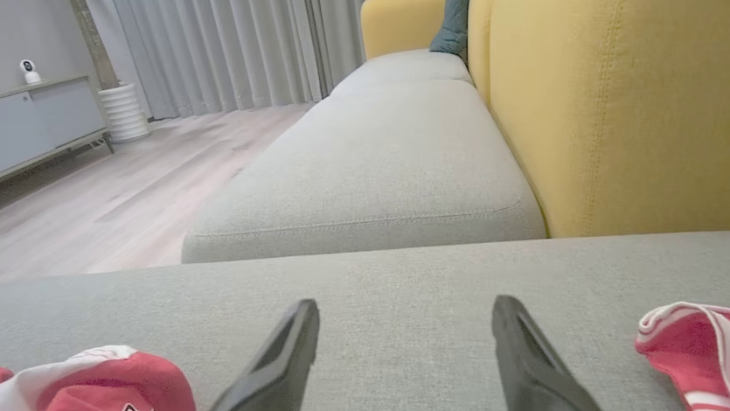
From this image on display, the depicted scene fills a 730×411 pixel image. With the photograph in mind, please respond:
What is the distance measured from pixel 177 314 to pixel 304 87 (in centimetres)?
363.5

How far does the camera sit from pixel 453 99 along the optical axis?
1207 mm

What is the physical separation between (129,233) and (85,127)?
159.6cm

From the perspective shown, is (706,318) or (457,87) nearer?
(706,318)

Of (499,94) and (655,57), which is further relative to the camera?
(499,94)

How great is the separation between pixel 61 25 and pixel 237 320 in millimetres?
3759

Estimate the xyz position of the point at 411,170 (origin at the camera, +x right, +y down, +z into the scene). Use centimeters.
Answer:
(7.4, -5.3, 69.7)

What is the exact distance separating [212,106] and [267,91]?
1.760 feet

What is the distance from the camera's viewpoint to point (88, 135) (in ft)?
9.528

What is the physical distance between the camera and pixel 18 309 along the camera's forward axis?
461 millimetres

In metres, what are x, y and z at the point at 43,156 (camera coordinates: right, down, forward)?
(-1.779, -0.265, 2.561)

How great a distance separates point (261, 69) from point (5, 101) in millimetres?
1864

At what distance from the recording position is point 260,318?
13.77 inches

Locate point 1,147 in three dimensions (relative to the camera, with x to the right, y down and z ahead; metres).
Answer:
(-1.828, -0.286, 2.330)

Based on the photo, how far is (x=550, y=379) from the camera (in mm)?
76

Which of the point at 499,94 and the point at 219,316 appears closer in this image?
the point at 219,316

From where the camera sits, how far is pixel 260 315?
1.165 ft

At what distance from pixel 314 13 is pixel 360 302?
367.3 centimetres

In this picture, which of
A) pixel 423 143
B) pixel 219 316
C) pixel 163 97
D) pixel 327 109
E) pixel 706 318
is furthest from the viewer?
pixel 163 97

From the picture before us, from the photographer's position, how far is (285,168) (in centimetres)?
79.6

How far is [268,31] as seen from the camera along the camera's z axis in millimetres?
3737

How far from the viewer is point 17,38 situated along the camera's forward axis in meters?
2.935

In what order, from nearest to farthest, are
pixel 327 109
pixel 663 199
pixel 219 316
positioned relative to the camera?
1. pixel 219 316
2. pixel 663 199
3. pixel 327 109
